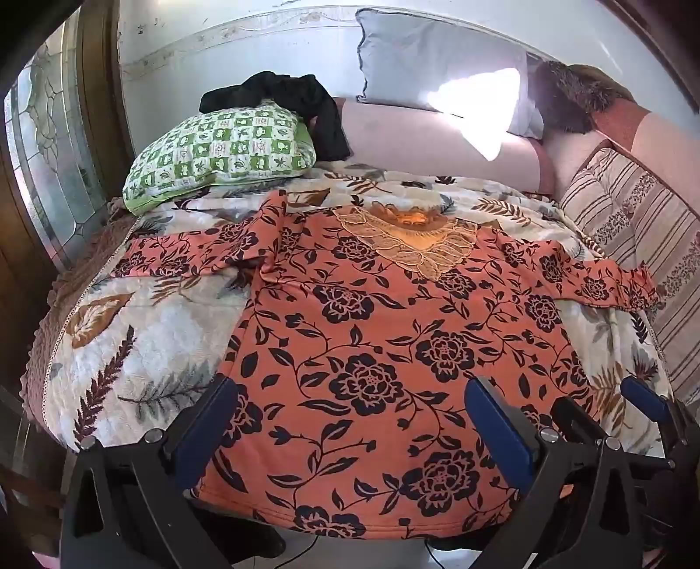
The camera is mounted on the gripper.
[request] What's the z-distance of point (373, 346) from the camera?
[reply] 31.4 centimeters.
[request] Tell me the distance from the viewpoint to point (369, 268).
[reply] 41.8 centimeters.
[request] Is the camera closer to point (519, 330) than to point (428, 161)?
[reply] Yes.
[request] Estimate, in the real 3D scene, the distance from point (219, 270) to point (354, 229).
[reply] 25.0 centimeters.
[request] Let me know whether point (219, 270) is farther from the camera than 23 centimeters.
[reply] Yes.
